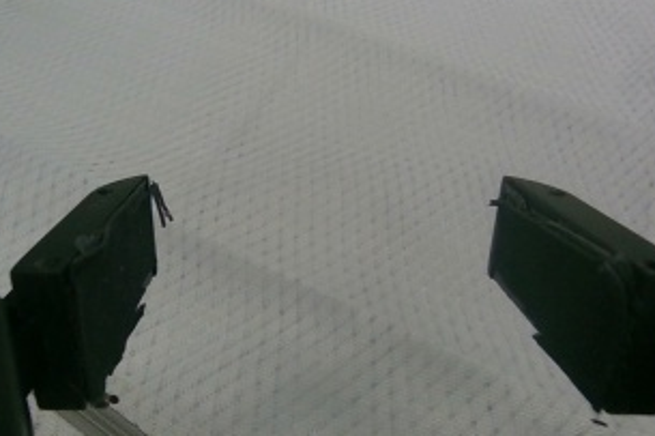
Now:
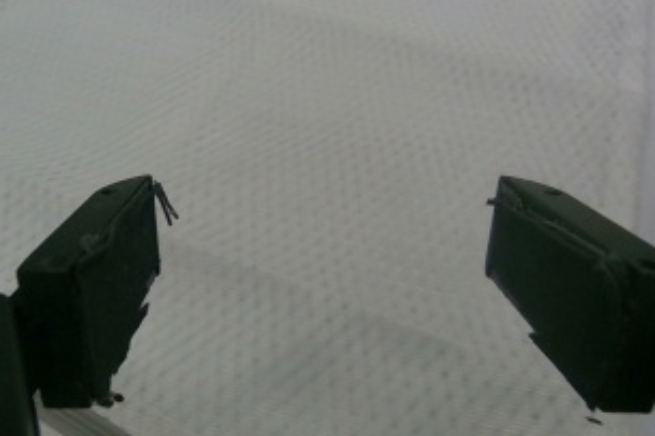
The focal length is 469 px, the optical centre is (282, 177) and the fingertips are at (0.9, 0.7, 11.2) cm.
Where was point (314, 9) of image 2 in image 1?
[359, 28]
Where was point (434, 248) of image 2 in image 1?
[459, 270]
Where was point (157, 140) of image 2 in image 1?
[198, 142]
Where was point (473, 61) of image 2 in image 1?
[516, 95]
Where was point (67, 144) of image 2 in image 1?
[106, 137]
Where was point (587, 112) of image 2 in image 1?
[630, 156]
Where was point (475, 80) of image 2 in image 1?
[519, 114]
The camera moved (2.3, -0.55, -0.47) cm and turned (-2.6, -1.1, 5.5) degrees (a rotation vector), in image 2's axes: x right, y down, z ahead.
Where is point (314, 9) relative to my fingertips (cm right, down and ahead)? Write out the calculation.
Match in image 1: (359, 28)
Lens distortion: small
Without the rotation = (359, 28) rotated by (2.6, 1.1, -5.5) degrees = (354, -4)
Disparity in x = 354 - 314 = 40 px
Pixels from centre = 354 - 282 = 72 px
Depth = (focal length * move right - pixels from centre * move ahead) / disparity = (469 * 2.3 - 72 * (-0.47)) / 40 = (1078.7 - (-33.84)) / 40 = 1112.54 / 40 = 27.8 cm
Right of the camera = (x - centre x) * depth / focal length = (314 - 282) * 27.8 / 469 = 1.9 cm
Down from the camera = (y - centre y) * depth / focal length = (9 - 177) * 27.8 / 469 = -10.0 cm
Offset = (right, down, depth) - fingertips = (1.9, -10.0, 27.8) - (0.9, 0.7, 11.2) = (1.0, -10.7, 16.6) cm
Between the fingers? no
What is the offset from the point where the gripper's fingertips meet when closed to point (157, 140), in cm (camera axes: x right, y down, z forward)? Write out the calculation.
Match in image 1: (198, 142)
Lens distortion: small
Without the rotation = (198, 142) rotated by (2.6, 1.1, -5.5) degrees = (203, 129)
Disparity in x = 203 - 157 = 46 px
Pixels from centre = 203 - 282 = -79 px
Depth = (focal length * move right - pixels from centre * move ahead) / disparity = (469 * 2.3 - (-79) * (-0.47)) / 46 = (1078.7 - 37.13) / 46 = 1041.57 / 46 = 22.6 cm
Right of the camera = (x - centre x) * depth / focal length = (157 - 282) * 22.6 / 469 = -6.0 cm
Down from the camera = (y - centre y) * depth / focal length = (140 - 177) * 22.6 / 469 = -1.8 cm
Offset = (right, down, depth) - fingertips = (-6.0, -1.8, 22.6) - (0.9, 0.7, 11.2) = (-6.9, -2.5, 11.4) cm
Between the fingers? no
